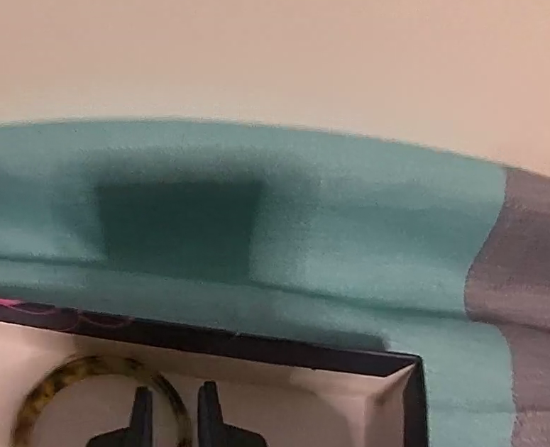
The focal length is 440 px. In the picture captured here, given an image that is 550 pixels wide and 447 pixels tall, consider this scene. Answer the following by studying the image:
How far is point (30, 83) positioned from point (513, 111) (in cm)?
21.3

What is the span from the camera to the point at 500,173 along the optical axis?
178mm

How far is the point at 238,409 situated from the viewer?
0.136 meters

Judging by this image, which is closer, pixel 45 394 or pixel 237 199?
pixel 45 394

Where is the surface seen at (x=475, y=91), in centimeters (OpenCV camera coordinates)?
(8.6, -5.7, 16.4)

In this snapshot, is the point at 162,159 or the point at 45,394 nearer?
the point at 45,394

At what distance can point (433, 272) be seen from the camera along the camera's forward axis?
0.197 m

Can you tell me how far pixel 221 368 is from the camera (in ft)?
0.447

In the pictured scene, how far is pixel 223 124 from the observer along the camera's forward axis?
18.0 cm

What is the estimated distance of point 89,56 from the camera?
0.532 ft

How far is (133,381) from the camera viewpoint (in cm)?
13.9

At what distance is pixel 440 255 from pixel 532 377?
70mm

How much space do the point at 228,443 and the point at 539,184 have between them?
178mm

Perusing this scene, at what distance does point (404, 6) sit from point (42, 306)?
0.552ft

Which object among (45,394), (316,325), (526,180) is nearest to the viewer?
(45,394)

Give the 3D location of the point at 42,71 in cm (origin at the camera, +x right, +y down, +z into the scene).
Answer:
(-9.8, -7.2, 16.5)

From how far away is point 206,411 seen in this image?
98 mm

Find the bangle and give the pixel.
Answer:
[91, 420]
